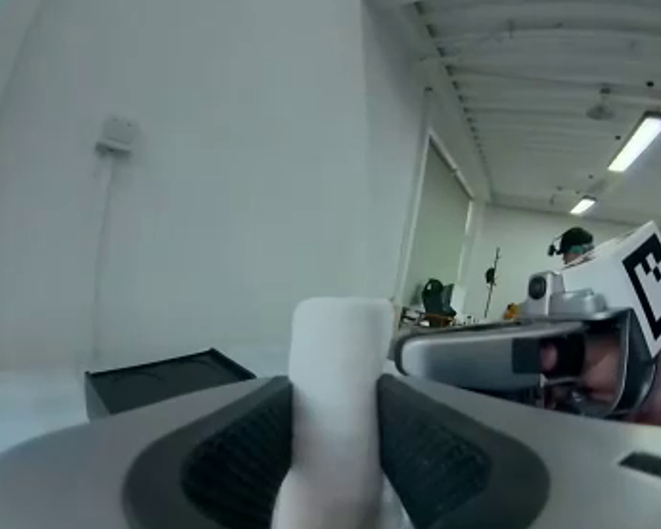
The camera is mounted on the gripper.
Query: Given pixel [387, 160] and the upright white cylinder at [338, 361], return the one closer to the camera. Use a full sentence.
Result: Between the upright white cylinder at [338, 361] and pixel [387, 160], the nearer to the camera turns out to be the upright white cylinder at [338, 361].
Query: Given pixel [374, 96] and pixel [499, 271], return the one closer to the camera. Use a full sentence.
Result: Between pixel [499, 271] and pixel [374, 96], the nearer to the camera turns out to be pixel [374, 96].
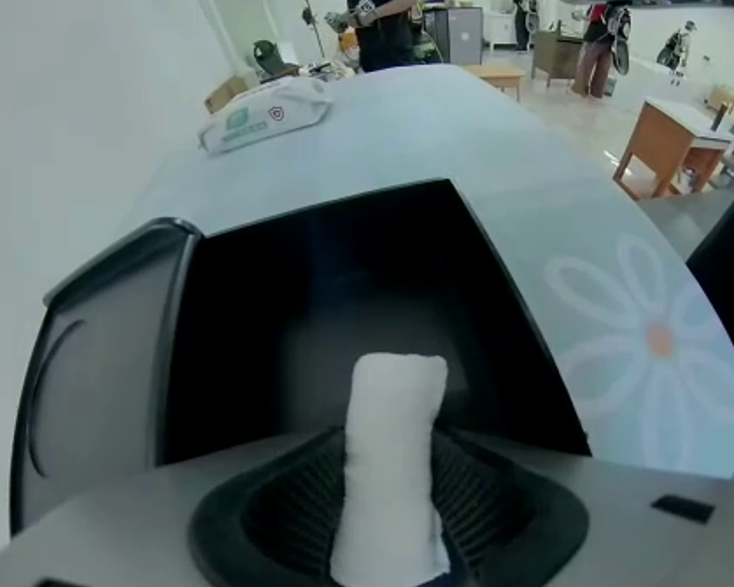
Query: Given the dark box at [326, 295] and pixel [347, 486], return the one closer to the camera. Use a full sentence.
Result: Between pixel [347, 486] and the dark box at [326, 295], the nearer to the camera turns out to be pixel [347, 486].
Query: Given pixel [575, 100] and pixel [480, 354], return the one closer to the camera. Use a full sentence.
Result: Between pixel [480, 354] and pixel [575, 100], the nearer to the camera turns out to be pixel [480, 354].
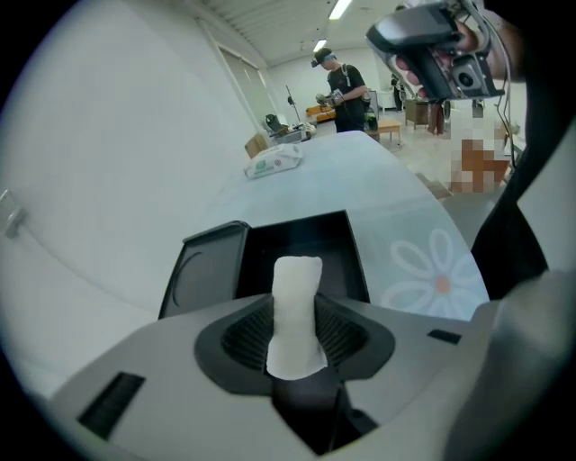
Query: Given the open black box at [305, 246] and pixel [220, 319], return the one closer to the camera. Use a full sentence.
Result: Between pixel [220, 319] and the open black box at [305, 246], the nearer to the camera turns out to be pixel [220, 319].
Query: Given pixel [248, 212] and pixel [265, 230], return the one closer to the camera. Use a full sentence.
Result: Between pixel [265, 230] and pixel [248, 212], the nearer to the camera turns out to be pixel [265, 230].
